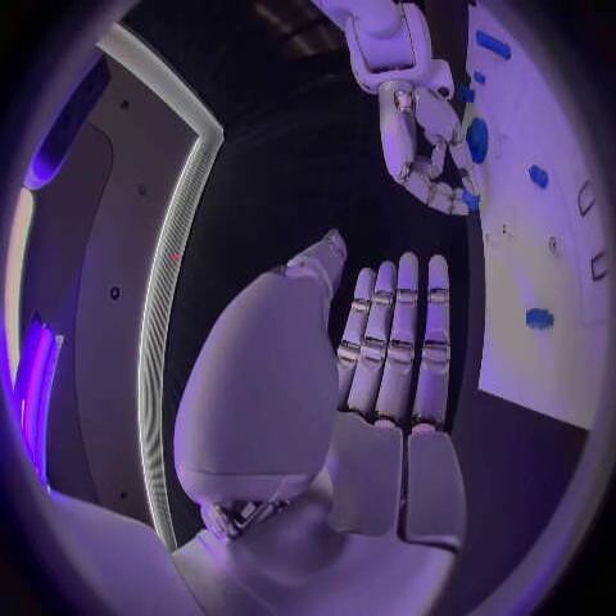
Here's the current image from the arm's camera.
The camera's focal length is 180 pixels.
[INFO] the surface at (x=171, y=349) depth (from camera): 35.0 inches.
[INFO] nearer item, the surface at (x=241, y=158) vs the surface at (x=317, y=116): The surface at (x=317, y=116).
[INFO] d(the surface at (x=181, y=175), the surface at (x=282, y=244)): 45.1 inches.
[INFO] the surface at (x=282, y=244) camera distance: 27.6 inches.
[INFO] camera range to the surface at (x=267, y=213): 30.7 inches.
